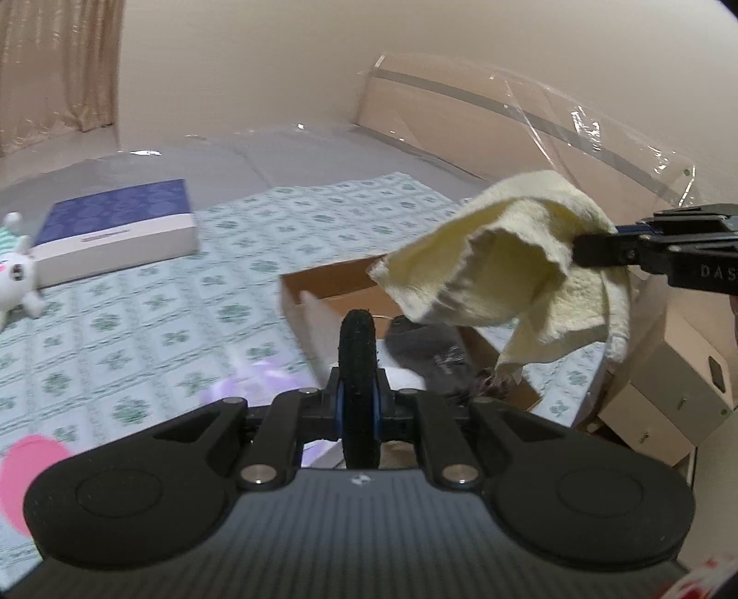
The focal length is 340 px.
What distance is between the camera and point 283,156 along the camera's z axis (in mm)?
1084

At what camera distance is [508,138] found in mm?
1176

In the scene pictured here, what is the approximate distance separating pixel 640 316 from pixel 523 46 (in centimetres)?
115.4

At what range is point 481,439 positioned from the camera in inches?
3.06

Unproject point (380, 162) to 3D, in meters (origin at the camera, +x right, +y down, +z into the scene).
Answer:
(0.074, -0.481, 1.217)

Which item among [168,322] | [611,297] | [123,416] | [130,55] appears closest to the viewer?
[611,297]

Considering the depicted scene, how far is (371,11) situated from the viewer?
1306 millimetres

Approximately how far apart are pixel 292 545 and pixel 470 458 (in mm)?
41

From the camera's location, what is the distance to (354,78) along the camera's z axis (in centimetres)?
152.9

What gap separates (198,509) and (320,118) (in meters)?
1.79

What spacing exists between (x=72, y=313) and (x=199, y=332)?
0.810 ft

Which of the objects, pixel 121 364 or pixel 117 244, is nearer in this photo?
pixel 121 364

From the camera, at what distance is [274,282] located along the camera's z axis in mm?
573

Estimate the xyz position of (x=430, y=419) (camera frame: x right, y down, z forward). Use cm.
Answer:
(1.8, 3.3, 8.4)

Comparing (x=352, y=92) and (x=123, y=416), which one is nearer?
(x=123, y=416)

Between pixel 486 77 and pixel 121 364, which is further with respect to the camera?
pixel 486 77

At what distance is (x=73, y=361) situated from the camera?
356 millimetres

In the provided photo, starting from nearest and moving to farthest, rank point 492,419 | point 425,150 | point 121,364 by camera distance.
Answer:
point 492,419
point 121,364
point 425,150

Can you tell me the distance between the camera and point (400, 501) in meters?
0.05

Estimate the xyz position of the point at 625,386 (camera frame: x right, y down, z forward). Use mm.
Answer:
(886, 317, 863)

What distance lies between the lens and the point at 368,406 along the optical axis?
0.11 meters

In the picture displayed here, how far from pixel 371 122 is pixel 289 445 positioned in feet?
6.10

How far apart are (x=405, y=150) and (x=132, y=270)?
1260mm
